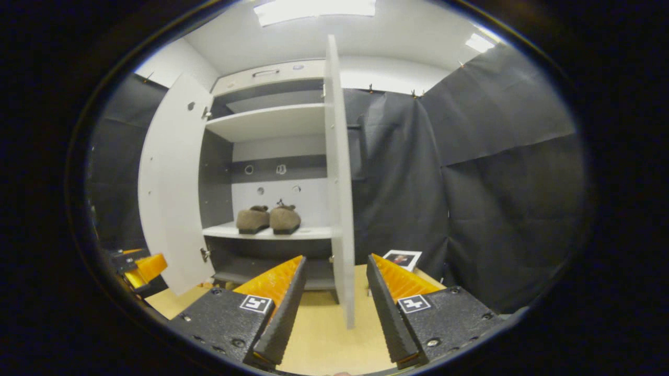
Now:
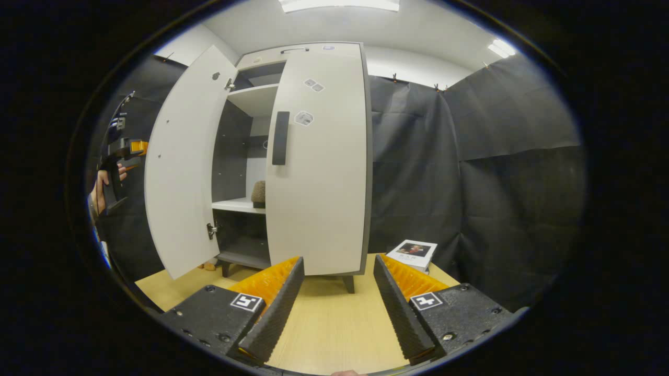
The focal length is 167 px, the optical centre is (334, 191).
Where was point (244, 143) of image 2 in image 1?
[227, 170]
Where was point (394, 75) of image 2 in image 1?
[370, 85]
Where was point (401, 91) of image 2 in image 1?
[377, 102]
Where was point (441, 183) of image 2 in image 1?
[423, 190]
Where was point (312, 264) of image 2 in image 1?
hidden
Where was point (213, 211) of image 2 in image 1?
[204, 237]
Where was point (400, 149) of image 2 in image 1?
[379, 161]
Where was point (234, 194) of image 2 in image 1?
[222, 219]
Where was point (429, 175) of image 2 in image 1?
[411, 184]
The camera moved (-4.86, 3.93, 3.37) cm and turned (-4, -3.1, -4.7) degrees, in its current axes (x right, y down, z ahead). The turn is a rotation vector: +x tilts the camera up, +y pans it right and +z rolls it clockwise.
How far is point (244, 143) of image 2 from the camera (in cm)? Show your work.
Match in image 1: (227, 170)
Lens distortion: too large to triangulate
Depth by eye ≈ 65.1 cm
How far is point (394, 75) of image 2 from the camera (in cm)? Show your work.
Match in image 1: (370, 85)
Lens distortion: too large to triangulate
Depth by eye ≈ 94.8 cm
